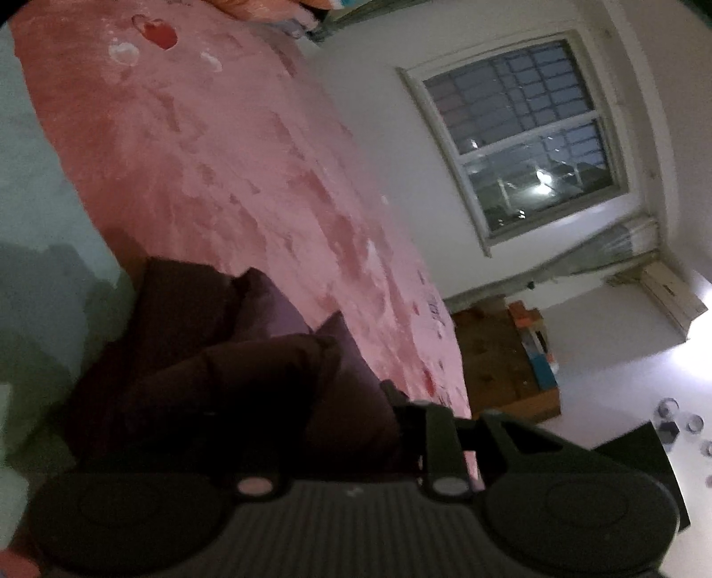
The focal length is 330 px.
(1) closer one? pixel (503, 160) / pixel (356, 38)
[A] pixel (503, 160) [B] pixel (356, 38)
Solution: [B]
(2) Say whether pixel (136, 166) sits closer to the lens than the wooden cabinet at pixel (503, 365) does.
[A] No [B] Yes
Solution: [B]
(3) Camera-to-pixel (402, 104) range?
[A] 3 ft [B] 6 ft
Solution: [B]
